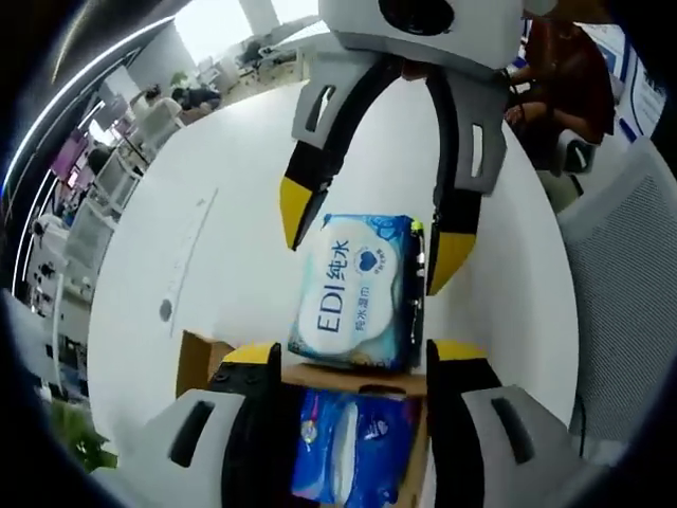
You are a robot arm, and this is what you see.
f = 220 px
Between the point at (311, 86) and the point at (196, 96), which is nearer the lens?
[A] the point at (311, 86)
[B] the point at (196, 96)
A
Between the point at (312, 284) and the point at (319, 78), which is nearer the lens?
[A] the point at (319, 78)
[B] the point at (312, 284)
A
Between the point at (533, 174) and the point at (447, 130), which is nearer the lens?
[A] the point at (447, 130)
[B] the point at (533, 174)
A
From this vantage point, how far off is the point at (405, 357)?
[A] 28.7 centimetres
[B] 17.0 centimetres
B
